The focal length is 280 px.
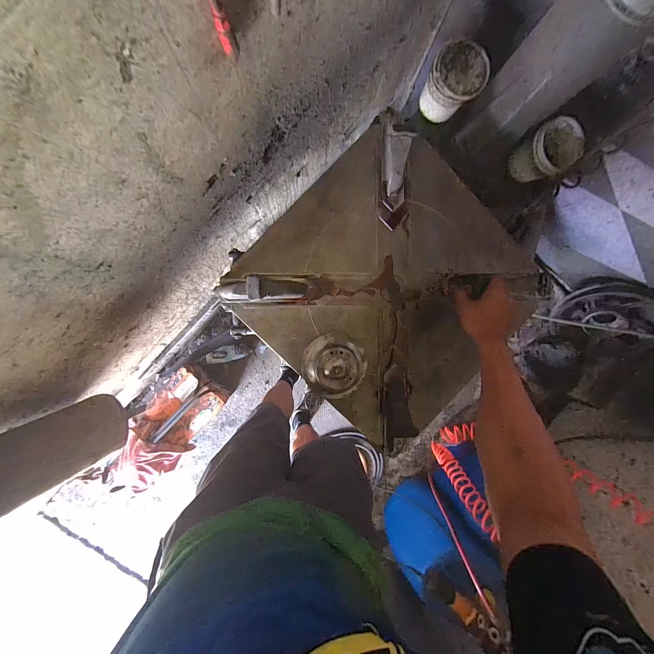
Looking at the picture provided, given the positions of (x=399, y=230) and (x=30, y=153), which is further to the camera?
(x=399, y=230)

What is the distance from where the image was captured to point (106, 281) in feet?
1.54

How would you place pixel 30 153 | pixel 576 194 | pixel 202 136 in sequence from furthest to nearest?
pixel 576 194
pixel 202 136
pixel 30 153

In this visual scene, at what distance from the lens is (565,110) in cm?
83.0

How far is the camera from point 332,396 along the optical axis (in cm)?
63.1

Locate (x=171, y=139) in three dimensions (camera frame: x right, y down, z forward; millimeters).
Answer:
(-203, -244, 367)

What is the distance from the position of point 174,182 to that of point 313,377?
0.43 m

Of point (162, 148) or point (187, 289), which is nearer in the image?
point (162, 148)

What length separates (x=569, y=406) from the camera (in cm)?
149.4

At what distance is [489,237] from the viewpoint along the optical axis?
647mm

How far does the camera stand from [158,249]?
1.704 ft

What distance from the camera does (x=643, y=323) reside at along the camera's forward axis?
1250 mm

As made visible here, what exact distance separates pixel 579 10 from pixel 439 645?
1.64 m

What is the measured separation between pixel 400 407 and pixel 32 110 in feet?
2.21

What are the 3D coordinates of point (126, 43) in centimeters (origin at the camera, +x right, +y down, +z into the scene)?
(-18.0, -25.5, 25.3)

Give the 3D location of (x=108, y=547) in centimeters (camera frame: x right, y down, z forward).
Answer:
(-103.0, 104.1, 133.1)

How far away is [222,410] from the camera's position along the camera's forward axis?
133.8 centimetres

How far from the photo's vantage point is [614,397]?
1414mm

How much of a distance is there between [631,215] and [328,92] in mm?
1137

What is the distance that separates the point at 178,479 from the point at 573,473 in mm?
1752

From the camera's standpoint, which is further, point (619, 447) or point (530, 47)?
point (619, 447)

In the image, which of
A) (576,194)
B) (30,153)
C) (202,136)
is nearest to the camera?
(30,153)

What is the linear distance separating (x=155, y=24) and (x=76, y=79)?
90 mm
